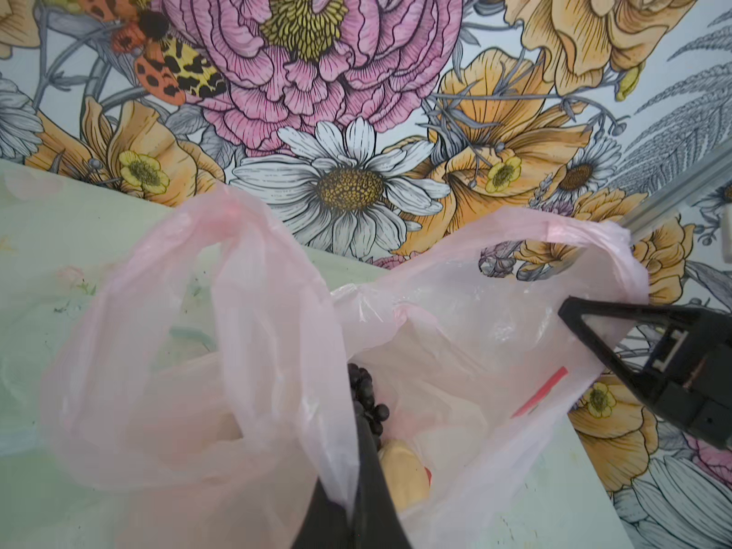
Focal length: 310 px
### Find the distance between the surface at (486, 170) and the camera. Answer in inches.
19.9 in

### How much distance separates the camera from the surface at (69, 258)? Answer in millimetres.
333 mm

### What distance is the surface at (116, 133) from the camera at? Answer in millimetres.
360 mm

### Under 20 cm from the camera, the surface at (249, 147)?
No

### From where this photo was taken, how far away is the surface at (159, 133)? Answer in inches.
14.5 in

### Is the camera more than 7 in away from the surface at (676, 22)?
Yes

